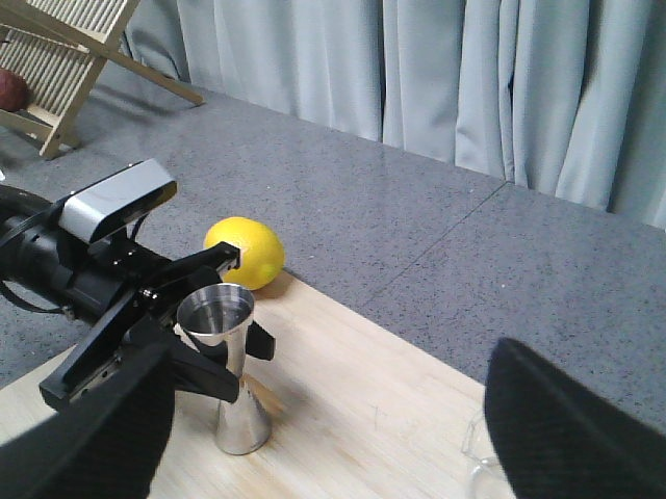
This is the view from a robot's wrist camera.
In the pointing direction, the distance still to close between the jaws and the wooden board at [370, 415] is 20.5 centimetres.
From the hand's current position, the jigger is to the left.
Centering the tool tip on the wooden board calls for a sideways translation of 2.7 centimetres to the right.
According to the wrist camera, the wooden board sits relative to the claw's center line at 18.1 centimetres down.
